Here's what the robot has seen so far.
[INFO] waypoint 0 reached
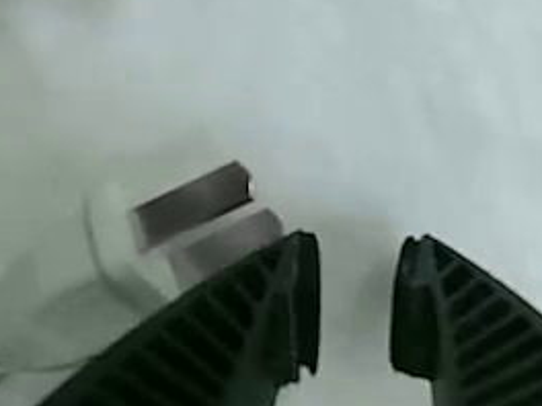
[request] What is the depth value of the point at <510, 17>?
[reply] 13.9 centimetres.
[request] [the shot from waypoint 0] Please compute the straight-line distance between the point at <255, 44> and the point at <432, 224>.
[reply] 4.0 centimetres.
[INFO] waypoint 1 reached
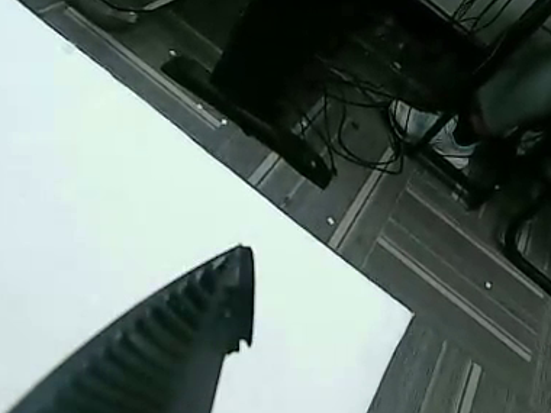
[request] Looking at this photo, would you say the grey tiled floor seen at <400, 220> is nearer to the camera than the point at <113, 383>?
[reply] No.
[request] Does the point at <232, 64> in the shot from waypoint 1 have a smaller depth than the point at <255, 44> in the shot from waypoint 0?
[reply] No.
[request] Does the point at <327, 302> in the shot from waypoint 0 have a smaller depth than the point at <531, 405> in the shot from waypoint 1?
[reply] Yes.
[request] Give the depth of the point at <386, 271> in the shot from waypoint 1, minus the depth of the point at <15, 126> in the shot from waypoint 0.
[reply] 129.2 centimetres.
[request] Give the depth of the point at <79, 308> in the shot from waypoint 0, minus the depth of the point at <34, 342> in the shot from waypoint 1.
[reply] -22.5 centimetres.
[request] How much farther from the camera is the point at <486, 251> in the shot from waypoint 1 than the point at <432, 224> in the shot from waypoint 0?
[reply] 148.2 centimetres.
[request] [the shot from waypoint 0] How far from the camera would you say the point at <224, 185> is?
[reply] 13.8 centimetres.
